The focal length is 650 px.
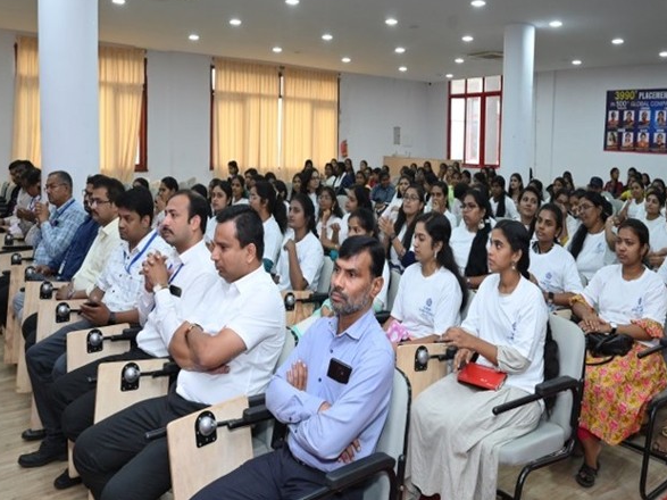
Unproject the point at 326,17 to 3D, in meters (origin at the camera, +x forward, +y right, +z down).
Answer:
(9.21, -0.10, -3.30)

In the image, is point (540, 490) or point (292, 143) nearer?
point (540, 490)

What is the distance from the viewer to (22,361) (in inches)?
151

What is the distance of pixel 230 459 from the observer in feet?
6.81

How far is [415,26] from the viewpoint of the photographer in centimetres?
975

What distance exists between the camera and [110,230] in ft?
12.6

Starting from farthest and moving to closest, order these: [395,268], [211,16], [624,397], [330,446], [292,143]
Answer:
[292,143], [211,16], [395,268], [624,397], [330,446]

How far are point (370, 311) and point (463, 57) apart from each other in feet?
38.1

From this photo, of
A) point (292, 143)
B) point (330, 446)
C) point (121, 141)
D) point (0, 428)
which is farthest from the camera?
point (292, 143)

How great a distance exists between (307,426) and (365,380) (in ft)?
0.71

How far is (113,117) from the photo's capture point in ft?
41.2

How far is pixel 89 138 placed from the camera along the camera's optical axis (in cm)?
545

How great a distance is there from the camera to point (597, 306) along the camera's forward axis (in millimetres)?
3375

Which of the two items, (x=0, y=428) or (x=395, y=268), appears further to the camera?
(x=395, y=268)

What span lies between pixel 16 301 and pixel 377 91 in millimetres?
13662

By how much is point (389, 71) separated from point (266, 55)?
3.46 meters

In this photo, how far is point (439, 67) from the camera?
1445cm

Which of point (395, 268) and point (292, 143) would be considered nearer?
point (395, 268)

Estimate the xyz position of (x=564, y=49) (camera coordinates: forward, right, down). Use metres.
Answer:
(11.56, 4.16, -3.62)

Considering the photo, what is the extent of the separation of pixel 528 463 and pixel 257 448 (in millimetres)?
1001

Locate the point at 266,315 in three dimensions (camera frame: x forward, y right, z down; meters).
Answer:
(2.26, -0.23, 0.22)

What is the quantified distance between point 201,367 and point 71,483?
120 centimetres

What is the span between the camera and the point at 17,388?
3.87 metres
